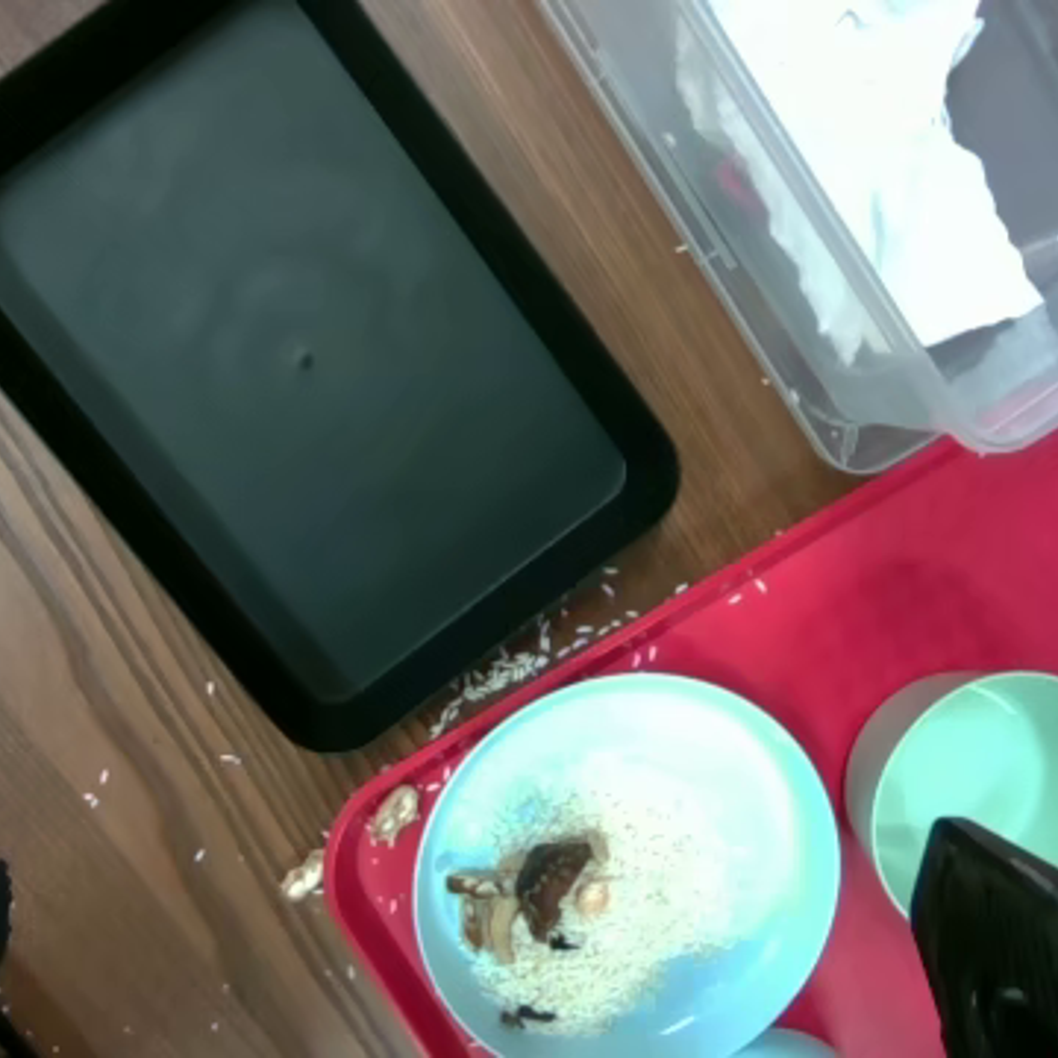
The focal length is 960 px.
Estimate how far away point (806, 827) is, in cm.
42.3
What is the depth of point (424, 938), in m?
0.41
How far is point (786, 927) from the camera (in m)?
0.43
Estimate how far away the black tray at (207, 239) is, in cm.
39.8
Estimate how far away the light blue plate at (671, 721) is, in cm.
42.3
